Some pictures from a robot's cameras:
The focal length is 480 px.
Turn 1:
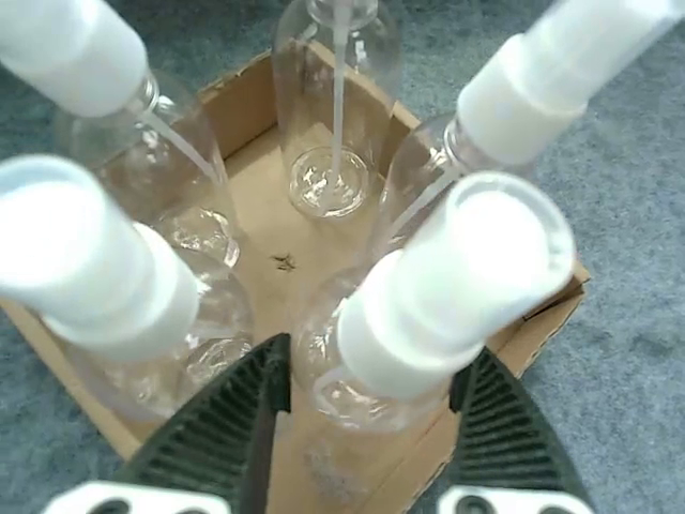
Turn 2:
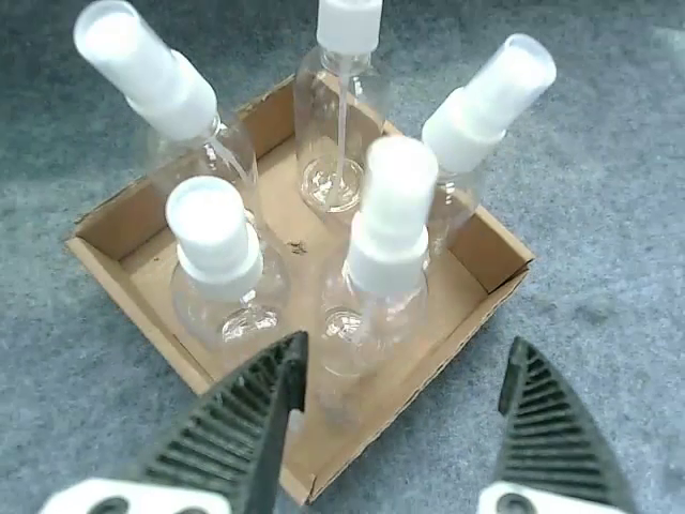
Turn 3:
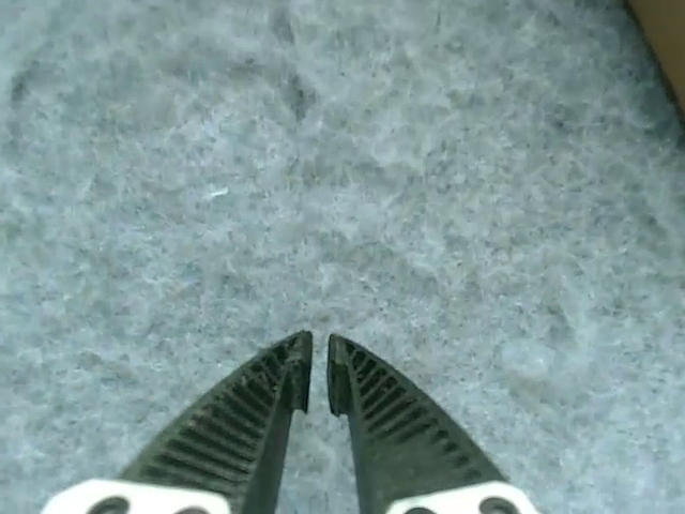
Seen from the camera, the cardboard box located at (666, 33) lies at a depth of 0.14 m.
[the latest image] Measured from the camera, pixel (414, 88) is 0.15 m away.
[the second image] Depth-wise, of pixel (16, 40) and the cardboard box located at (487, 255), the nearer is the cardboard box located at (487, 255).
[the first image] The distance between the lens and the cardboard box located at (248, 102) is 0.20 m.
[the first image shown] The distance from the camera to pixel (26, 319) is 0.15 m.
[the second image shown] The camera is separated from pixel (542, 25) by 0.36 m.
